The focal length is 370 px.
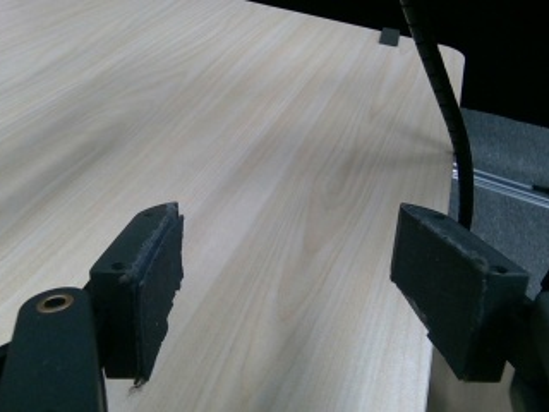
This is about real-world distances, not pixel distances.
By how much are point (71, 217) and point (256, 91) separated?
0.186m

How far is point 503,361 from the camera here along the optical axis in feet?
0.243

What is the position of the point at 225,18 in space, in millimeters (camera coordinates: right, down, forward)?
(-58, -219, 431)

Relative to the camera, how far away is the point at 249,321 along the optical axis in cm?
17.4

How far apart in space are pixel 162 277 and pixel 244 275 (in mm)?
110

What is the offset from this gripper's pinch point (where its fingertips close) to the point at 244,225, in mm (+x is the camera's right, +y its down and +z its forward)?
(-21, 4, 101)

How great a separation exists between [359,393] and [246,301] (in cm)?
6.4

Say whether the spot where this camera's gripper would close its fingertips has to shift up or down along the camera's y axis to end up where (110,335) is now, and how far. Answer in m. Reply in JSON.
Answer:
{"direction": "down", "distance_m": 0.017}

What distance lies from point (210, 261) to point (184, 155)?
0.092 meters

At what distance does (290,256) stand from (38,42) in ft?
1.104

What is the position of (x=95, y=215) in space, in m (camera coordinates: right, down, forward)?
(-0.103, 0.005, 0.209)

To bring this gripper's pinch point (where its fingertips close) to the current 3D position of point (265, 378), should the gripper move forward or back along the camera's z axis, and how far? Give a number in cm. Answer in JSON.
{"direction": "forward", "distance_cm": 4.3}

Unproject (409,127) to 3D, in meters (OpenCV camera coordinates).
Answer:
(0.108, -0.063, 0.306)

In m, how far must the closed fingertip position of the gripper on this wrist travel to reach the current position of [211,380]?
0.082

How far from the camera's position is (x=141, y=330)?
7.1cm

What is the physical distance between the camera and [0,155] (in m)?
0.235

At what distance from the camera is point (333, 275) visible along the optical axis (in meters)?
0.197

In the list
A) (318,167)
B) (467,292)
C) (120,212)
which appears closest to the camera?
(467,292)

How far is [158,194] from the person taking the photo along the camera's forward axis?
22.5 centimetres

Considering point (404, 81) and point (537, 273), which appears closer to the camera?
point (404, 81)

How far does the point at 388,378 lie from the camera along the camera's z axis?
16.3cm

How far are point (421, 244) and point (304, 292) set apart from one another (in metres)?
0.104

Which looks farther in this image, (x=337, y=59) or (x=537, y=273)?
(x=537, y=273)

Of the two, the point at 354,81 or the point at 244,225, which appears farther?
the point at 354,81

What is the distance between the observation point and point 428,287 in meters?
0.088

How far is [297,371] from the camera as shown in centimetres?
16.1

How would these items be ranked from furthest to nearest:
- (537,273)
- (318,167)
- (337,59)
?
(537,273) → (337,59) → (318,167)
